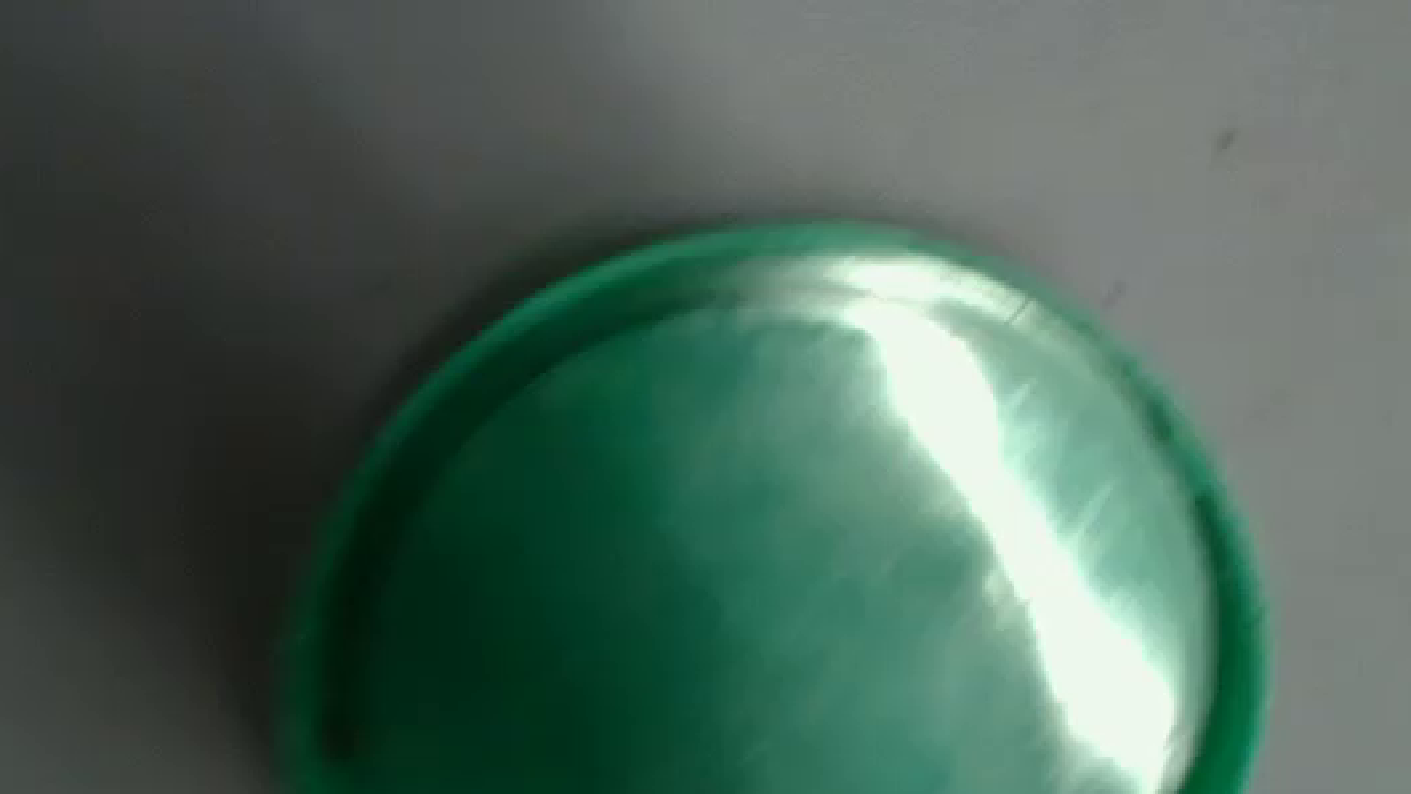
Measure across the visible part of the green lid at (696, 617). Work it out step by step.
Physical size: about 8.6 cm
Opposite edges: (299, 596), (1264, 648)
Size in pixels = sqrt((1264 - 299)^2 + (648 - 596)^2) = 966 px
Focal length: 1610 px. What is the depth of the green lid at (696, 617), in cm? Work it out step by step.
Depth = focal length * physical size / size in pixels = 1610 * 8.6 / 966 = 14.3 cm
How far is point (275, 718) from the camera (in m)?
0.15
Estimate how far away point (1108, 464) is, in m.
0.14
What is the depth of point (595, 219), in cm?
13.3
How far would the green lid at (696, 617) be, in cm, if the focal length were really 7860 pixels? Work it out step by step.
Depth = focal length * physical size / size in pixels = 7860 * 8.6 / 966 = 70.0 cm
